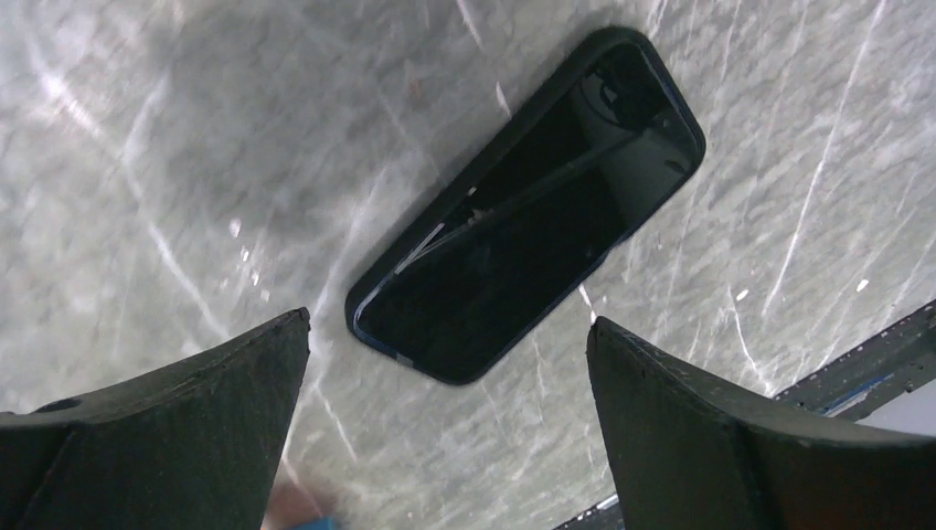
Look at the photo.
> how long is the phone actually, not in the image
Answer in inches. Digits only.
6.1
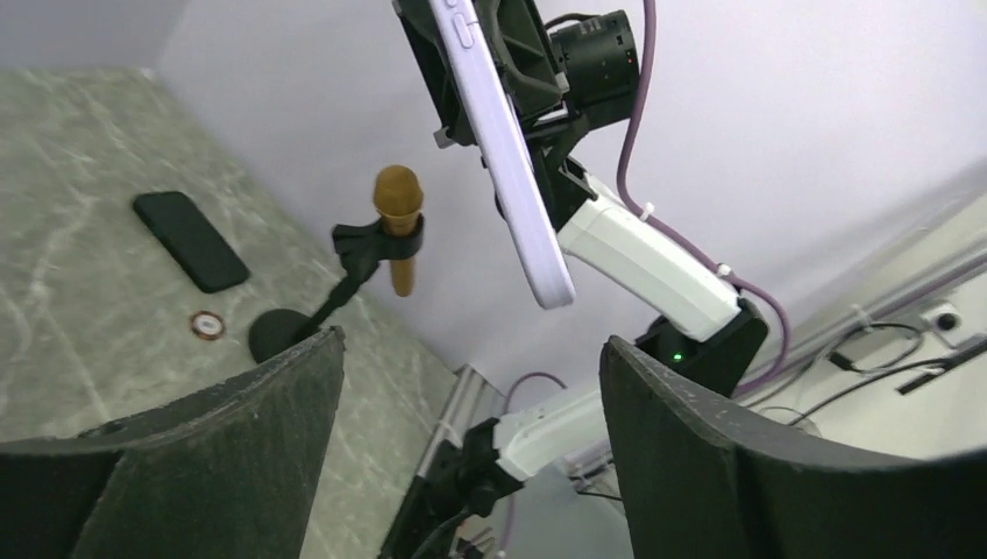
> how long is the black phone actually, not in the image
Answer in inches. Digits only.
6.1
